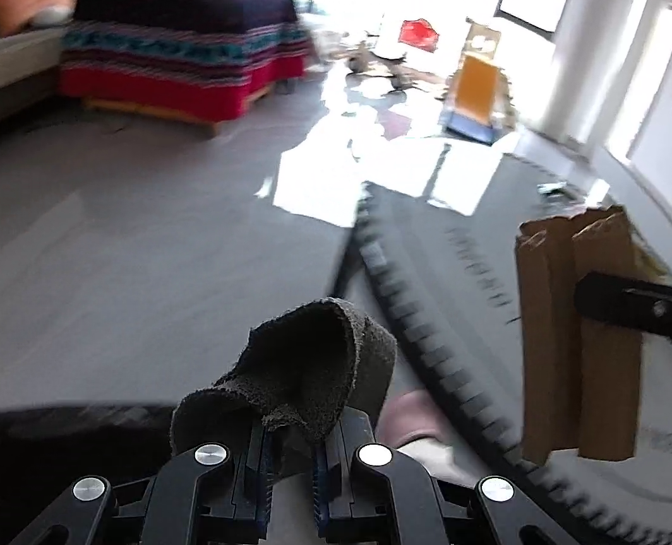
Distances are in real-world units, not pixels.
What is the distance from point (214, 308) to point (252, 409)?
74.3 cm

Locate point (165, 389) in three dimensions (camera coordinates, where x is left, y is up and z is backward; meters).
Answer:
(0.301, -0.207, -0.624)

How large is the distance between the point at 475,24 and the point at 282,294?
3.117 meters

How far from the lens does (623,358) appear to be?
11.8 cm

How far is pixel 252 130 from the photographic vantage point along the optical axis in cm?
152.7

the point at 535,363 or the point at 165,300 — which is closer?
the point at 535,363

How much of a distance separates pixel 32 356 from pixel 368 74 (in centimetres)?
297.5

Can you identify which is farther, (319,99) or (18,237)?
(319,99)

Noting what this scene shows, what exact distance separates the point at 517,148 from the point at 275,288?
247.1cm

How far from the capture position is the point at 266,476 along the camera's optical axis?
7.5cm

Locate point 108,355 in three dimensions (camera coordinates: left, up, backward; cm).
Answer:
(42.8, -15.4, -63.7)

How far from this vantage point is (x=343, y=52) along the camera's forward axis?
2.843 meters

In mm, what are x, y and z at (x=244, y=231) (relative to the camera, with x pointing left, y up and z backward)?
(239, 109, -1012)

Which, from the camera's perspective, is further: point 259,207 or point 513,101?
point 513,101

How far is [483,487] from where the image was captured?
68mm

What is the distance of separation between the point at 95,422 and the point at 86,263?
1.954 ft

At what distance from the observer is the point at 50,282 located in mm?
712

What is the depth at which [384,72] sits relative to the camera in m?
2.749

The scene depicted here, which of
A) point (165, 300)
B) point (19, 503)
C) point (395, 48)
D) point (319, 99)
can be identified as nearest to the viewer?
point (19, 503)

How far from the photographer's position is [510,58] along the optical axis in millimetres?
2952

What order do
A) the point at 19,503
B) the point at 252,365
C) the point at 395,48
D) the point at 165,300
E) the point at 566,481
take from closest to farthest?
the point at 252,365 < the point at 566,481 < the point at 19,503 < the point at 165,300 < the point at 395,48

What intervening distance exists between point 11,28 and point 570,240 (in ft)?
6.961

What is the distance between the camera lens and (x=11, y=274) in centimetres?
69.0
